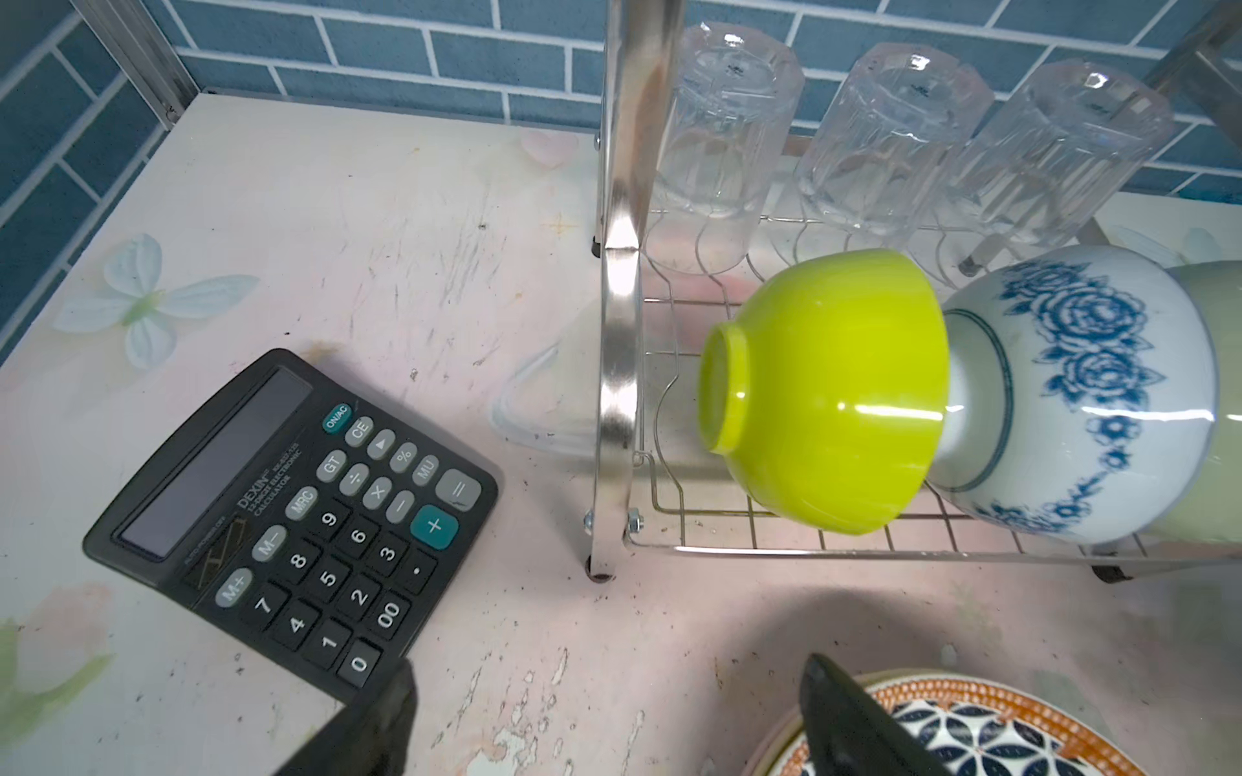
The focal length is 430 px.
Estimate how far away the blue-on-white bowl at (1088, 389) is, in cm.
15.1
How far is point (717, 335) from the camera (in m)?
0.180
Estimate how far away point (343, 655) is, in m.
0.206
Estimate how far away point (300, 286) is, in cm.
31.2
